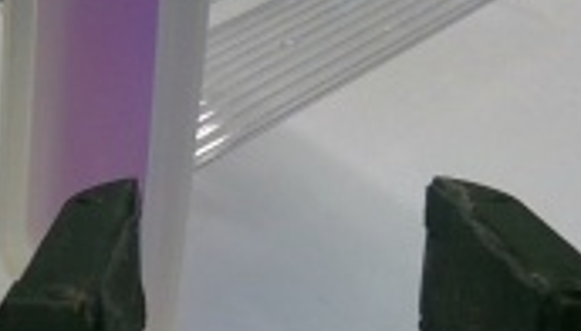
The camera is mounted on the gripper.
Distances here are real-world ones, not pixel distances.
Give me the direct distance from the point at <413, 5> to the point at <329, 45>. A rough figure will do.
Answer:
The distance from the point at <413, 5> to the point at <329, 45> is 57 mm.
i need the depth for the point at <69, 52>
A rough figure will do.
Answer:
The camera is separated from the point at <69, 52> by 181 mm.
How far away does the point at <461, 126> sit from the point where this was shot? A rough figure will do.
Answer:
The range from the camera to the point at <461, 126> is 321 mm.
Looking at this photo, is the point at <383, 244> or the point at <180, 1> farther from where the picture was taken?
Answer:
Checking the point at <383, 244> against the point at <180, 1>, the farther from the camera turns out to be the point at <383, 244>.
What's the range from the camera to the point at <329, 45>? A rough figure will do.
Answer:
From where the picture was taken, the point at <329, 45> is about 380 mm away.
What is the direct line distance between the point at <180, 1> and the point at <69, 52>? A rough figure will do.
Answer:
The point at <180, 1> and the point at <69, 52> sit about 51 mm from each other.
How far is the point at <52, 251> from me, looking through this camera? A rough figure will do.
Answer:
The point at <52, 251> lies at roughly 82 mm from the camera.
